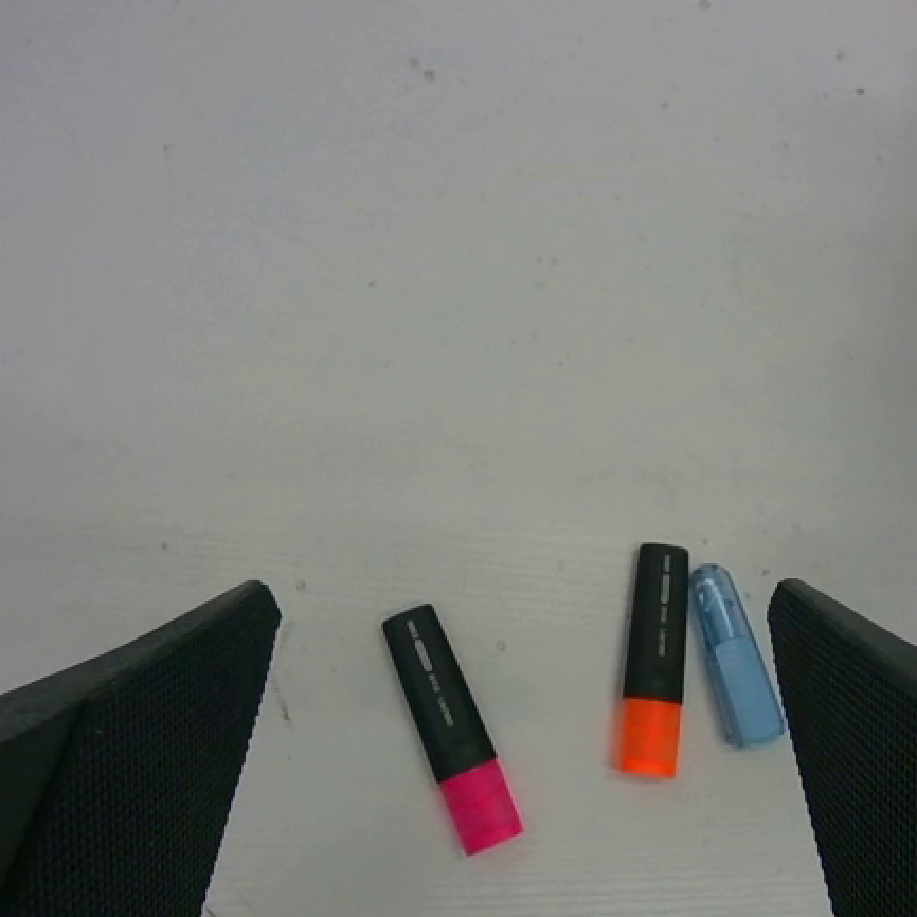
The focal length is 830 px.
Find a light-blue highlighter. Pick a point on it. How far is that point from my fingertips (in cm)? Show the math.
Where the fingertips would meet: pixel (511, 644), depth ~ 14.8 cm
Light-blue highlighter: pixel (744, 693), depth ~ 37.4 cm
Forward = object depth - fingertip depth = 37.4 - 14.8 = 22.6 cm
Right of the fingertips ~ 9.3 cm
Down from the fingertips ~ 6.0 cm
Straight-line distance = sqrt(forward**2 + right**2 + down**2) = sqrt(22.6**2 + 9.3**2 + 6.0**2) = 25.2 cm
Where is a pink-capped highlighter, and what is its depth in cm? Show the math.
Pixel: (456, 744)
Edge pixels: (403, 612), (496, 844)
Size in the image = sqrt((496 - 403)**2 + (844 - 612)**2) = 250 px
Real size ~ 10.4 cm
Depth = focal length * real size / size in the image = 830 * 10.4 / 250 = 34.5 cm
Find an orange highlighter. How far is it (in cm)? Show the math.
Pixel: (655, 661)
Edge pixels: (645, 774), (664, 546)
Size in the image = sqrt((664 - 645)**2 + (774 - 546)**2) = 229 px
Real size ~ 10.2 cm
Depth = focal length * real size / size in the image = 830 * 10.2 / 229 = 37.0 cm
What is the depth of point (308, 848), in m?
0.34
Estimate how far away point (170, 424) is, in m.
0.37
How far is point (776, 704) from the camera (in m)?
0.38
